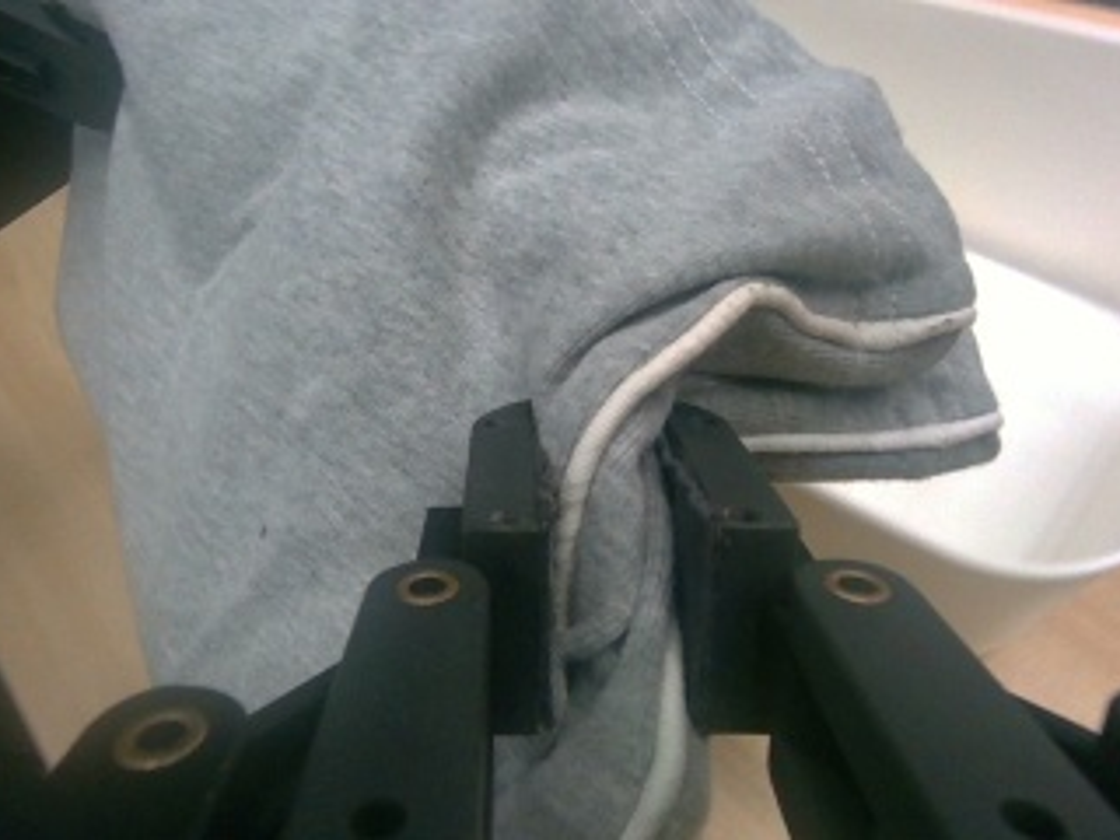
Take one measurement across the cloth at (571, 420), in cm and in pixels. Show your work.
Actual size ~ 15.7 cm
Endpoints: (103, 420), (999, 420)
Size in the image = 999 - 103 = 896 px
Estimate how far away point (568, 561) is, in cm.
8.4
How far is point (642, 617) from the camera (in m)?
0.081
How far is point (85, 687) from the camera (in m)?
0.303
